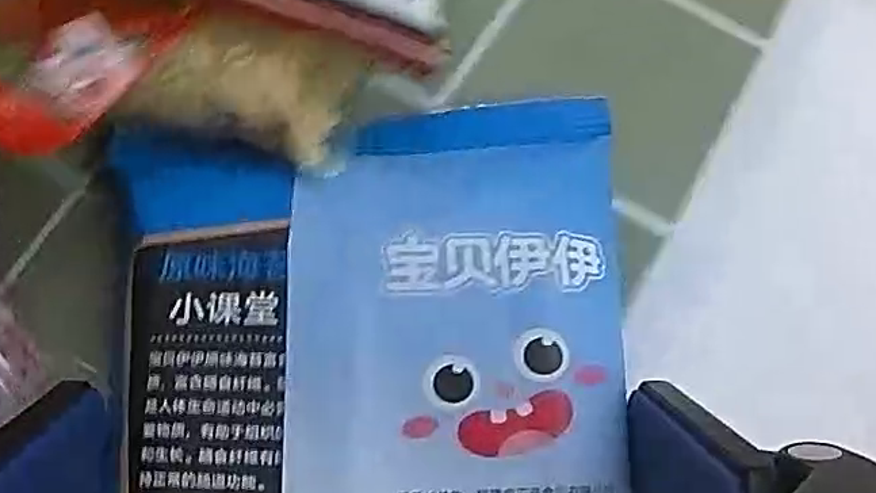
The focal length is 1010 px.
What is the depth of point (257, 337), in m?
0.14
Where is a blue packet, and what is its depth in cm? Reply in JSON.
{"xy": [371, 373], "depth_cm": 13.3}
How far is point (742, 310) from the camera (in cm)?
16.6
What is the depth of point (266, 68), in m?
0.17
